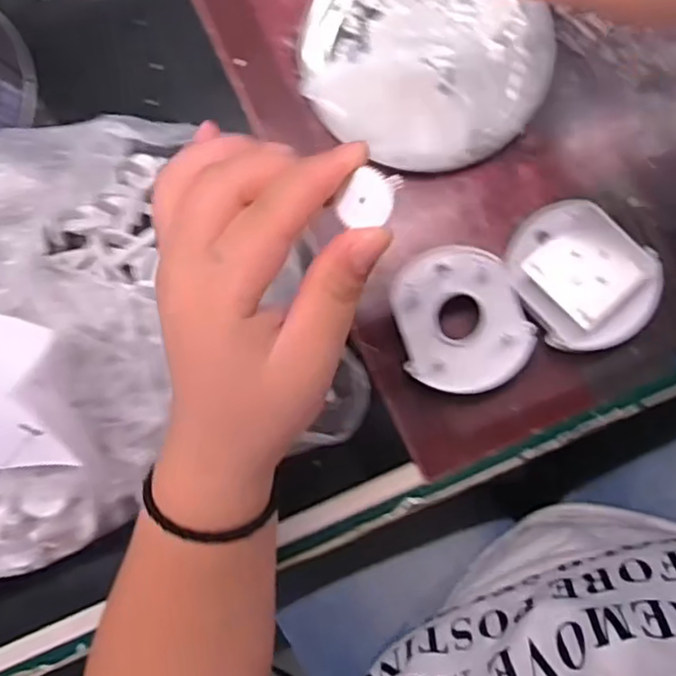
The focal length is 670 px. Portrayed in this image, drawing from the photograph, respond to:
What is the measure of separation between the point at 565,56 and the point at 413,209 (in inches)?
4.65

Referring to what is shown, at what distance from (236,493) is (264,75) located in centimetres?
23.8

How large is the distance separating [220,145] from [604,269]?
0.186 m

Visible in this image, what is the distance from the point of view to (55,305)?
1.115ft

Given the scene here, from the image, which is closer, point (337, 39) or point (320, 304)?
point (320, 304)

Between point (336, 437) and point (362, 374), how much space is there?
0.036m

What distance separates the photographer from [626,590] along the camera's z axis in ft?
0.977

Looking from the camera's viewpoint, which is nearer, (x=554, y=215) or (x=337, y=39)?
(x=554, y=215)

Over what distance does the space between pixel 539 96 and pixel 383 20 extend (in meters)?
0.098

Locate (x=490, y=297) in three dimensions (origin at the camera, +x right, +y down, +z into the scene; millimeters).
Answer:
(75, -20, 325)

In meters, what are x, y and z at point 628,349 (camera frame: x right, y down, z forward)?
(0.150, 0.006, 0.338)

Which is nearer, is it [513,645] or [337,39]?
[513,645]

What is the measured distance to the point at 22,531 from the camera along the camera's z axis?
314 millimetres

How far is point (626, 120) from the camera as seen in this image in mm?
347

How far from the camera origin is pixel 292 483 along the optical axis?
35.2 centimetres

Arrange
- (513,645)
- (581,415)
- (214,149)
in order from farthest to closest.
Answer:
(581,415), (513,645), (214,149)

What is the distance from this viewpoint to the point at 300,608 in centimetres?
54.3

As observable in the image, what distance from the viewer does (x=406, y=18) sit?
1.198 ft

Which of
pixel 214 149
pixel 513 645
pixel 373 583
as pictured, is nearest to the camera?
pixel 214 149

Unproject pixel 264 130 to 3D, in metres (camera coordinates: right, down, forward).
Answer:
(-0.041, -0.115, 0.372)

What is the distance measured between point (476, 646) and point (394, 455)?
0.325 ft

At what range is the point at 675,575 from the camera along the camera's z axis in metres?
0.299

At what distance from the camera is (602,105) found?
34.9 centimetres
